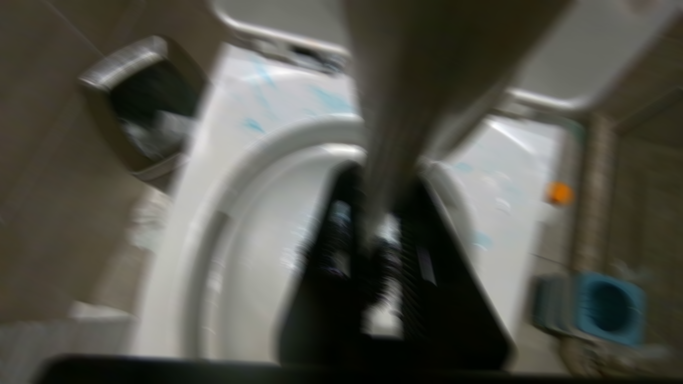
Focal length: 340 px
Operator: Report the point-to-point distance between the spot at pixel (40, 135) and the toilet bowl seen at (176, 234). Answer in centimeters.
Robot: 37.2
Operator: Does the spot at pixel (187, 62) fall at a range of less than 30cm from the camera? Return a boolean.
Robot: false
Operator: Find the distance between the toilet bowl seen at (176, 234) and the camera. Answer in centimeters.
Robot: 35.6
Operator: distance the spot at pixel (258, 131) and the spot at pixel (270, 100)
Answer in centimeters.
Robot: 4.1
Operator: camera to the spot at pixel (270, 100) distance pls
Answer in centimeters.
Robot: 39.6
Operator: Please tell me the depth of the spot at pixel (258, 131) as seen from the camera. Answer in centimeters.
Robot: 38.6
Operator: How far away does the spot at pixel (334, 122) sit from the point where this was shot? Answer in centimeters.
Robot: 39.5
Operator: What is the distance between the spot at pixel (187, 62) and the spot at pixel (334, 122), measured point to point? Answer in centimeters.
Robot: 33.0
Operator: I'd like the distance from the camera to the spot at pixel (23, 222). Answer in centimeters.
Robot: 55.0
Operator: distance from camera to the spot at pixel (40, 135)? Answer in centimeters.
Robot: 53.3
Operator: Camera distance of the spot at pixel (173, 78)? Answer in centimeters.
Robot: 60.7
